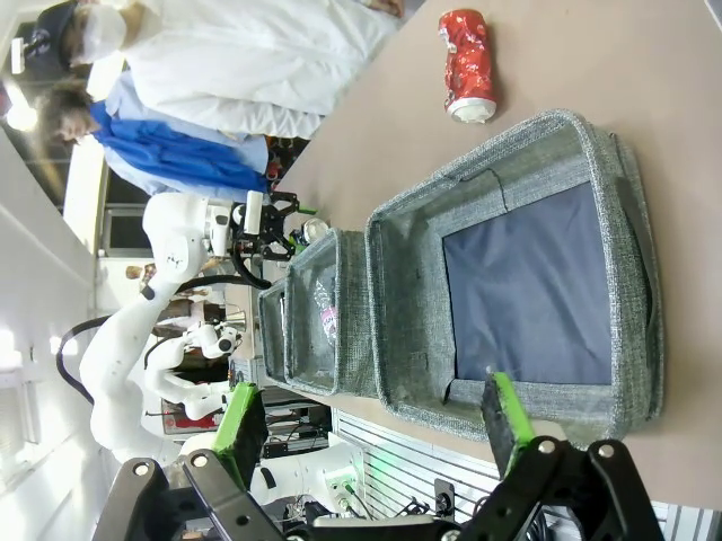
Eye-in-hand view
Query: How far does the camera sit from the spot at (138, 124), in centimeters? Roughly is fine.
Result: 110
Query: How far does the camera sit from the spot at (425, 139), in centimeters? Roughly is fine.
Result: 50
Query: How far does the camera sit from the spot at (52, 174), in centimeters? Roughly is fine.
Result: 368
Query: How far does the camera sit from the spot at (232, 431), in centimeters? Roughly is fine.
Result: 11
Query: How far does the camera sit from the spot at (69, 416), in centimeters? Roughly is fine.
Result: 321
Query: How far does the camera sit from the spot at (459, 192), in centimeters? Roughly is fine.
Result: 38
